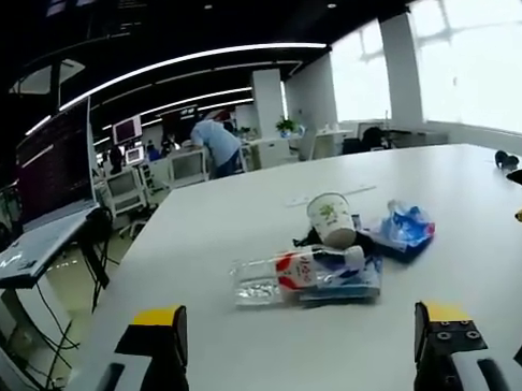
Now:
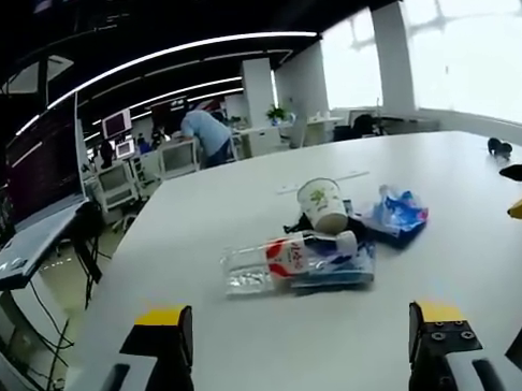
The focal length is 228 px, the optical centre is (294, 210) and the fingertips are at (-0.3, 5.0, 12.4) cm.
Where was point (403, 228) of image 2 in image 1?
[410, 243]
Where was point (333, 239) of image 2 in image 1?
[341, 253]
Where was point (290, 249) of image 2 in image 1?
[299, 263]
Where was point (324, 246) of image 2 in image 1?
[333, 260]
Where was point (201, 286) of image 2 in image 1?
[209, 295]
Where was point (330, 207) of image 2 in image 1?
[339, 222]
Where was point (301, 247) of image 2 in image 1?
[310, 261]
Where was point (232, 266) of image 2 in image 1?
[242, 278]
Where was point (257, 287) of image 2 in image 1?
[265, 299]
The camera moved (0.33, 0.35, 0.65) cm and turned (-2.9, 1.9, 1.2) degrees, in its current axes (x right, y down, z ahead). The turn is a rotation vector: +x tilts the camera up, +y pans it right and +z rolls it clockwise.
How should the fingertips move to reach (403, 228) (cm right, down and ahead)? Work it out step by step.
Match in image 1: (410, 243)
Lens distortion: too large to triangulate
Depth: about 31.9 cm
Right of the camera: about 16.6 cm
Down from the camera: about 2.6 cm
From the fingertips = (right, down, depth) - fingertips = (16.6, 2.6, 31.9) - (-0.3, 5.0, 12.4) = (16.9, -2.4, 19.5) cm
Between the fingers? no
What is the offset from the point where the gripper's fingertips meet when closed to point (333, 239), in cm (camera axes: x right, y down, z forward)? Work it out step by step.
Match in image 1: (341, 253)
Lens distortion: small
Without the rotation = (341, 253) rotated by (2.9, -1.9, -1.2) degrees = (334, 240)
Parallax in x = 334 - 333 = 1 px, too small to triangulate
Depth: about 28.7 cm
Right of the camera = (x - centre x) * depth / focal length = (333 - 294) * 28.7 / 228 = 4.9 cm
Down from the camera = (y - centre y) * depth / focal length = (239 - 210) * 28.7 / 228 = 3.7 cm
From the fingertips = (right, down, depth) - fingertips = (4.9, 3.7, 28.7) - (-0.3, 5.0, 12.4) = (5.2, -1.3, 16.3) cm
Between the fingers? no
